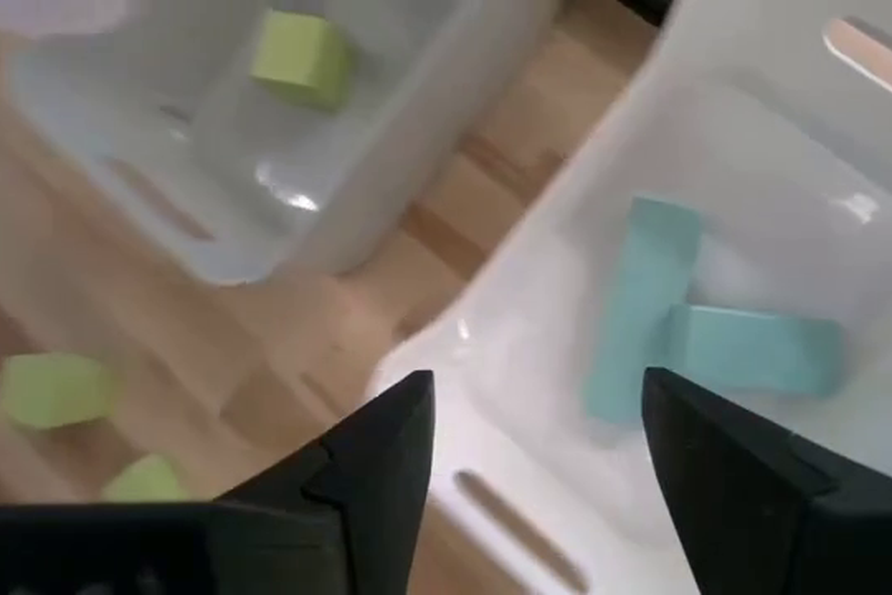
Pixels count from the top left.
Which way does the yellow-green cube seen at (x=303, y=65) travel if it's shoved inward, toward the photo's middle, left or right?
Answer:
Right
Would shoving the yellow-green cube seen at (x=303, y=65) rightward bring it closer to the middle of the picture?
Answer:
Yes
